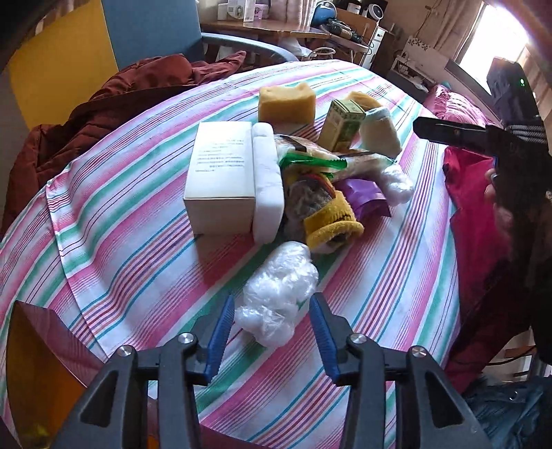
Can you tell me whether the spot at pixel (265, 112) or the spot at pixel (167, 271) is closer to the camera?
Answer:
The spot at pixel (167, 271)
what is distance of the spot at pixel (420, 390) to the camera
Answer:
~4.4 centimetres
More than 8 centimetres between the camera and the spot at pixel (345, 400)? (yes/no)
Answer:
Yes
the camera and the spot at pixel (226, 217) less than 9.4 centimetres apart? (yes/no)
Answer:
No
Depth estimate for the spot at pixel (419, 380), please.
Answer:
~4.9 centimetres
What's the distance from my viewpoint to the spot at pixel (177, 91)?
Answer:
~29.7 centimetres
